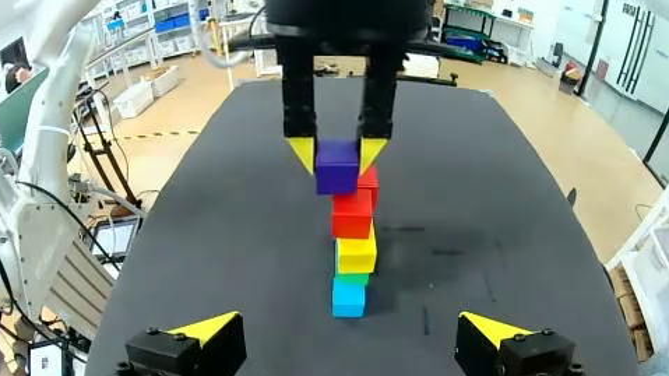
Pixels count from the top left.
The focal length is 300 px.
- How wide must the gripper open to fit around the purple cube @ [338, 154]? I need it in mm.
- 29 mm.
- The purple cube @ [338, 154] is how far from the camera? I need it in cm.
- 20.8 cm.
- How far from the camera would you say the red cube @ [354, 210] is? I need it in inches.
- 8.9 in.
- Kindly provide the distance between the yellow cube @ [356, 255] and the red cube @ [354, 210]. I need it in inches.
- 1.4 in.
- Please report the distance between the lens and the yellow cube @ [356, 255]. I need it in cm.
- 23.5 cm.
